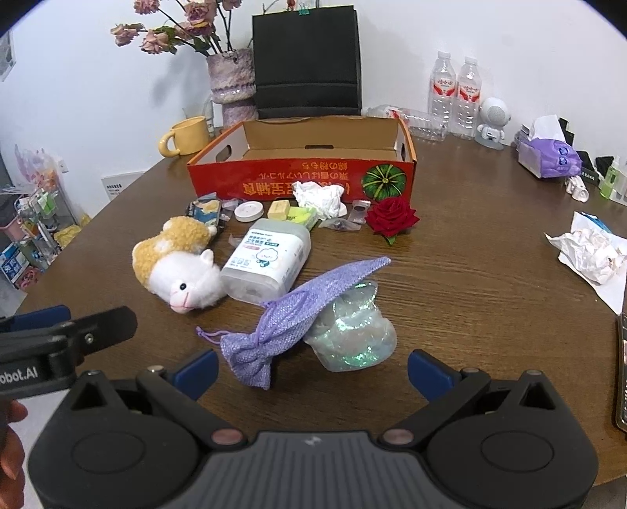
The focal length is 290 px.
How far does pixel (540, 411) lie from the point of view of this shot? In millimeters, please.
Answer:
54 millimeters
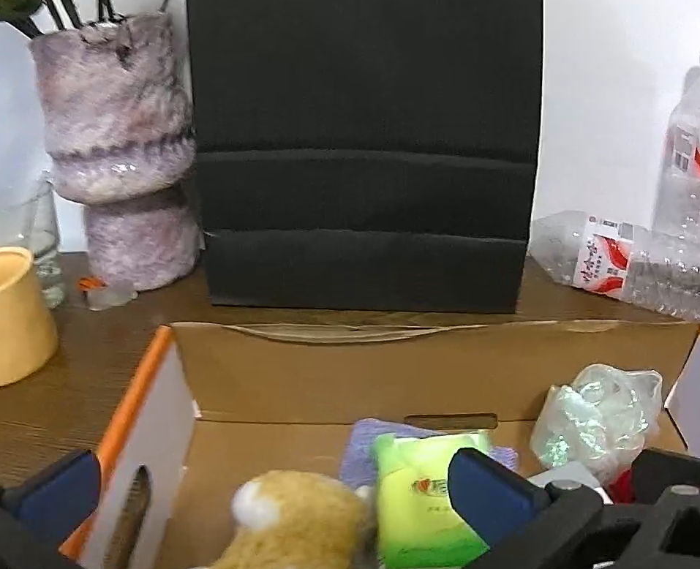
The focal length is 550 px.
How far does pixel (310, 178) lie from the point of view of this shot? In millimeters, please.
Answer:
403 millimeters
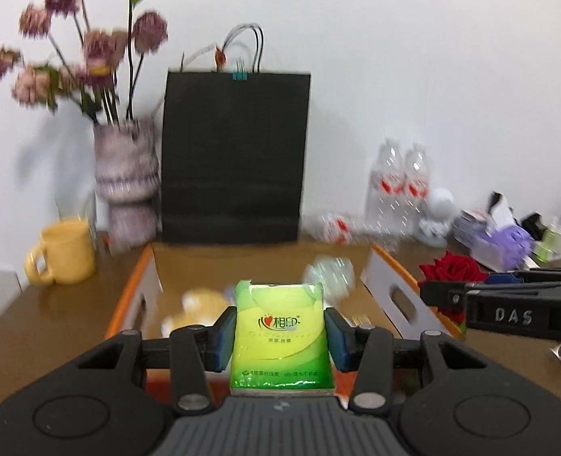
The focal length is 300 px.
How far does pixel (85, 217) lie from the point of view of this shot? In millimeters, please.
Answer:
489 millimeters
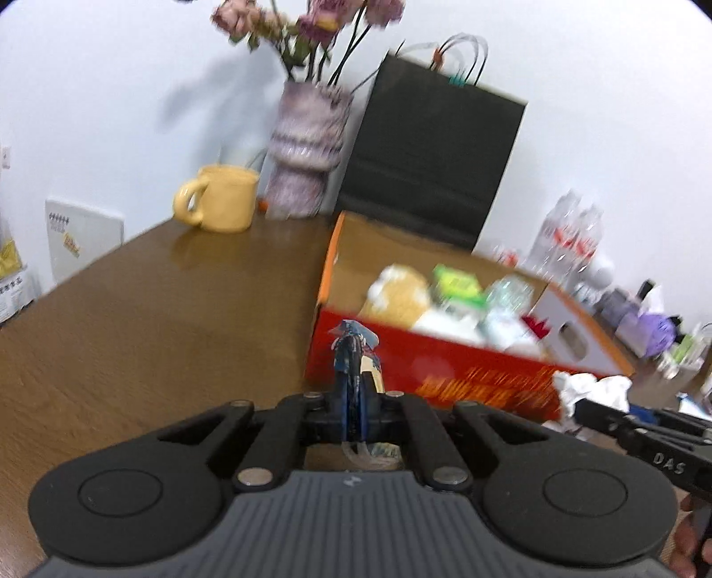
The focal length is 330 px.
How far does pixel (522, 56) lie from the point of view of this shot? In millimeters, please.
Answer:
475 millimeters
